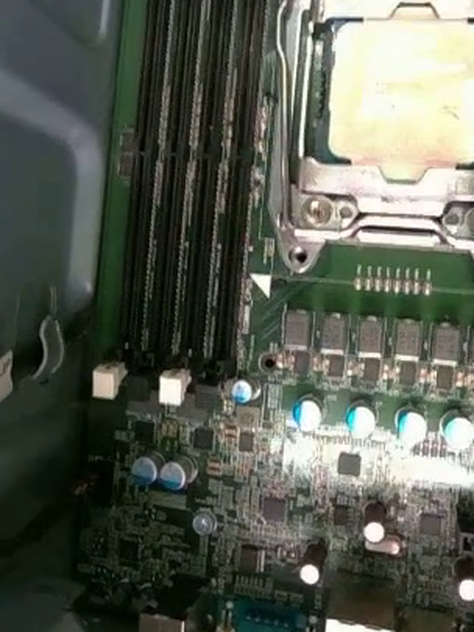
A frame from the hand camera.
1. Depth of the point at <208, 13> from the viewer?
Roughly 7 inches
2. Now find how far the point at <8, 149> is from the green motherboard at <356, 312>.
Roughly 4 inches
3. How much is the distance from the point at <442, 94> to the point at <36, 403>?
Roughly 6 inches
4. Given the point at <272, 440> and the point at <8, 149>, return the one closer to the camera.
The point at <8, 149>
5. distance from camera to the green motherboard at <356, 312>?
Roughly 7 inches
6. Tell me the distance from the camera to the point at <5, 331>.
Roughly 6 inches
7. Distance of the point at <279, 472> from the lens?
Roughly 7 inches
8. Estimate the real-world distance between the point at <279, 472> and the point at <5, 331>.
Roughly 3 inches
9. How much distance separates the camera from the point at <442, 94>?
Roughly 6 inches
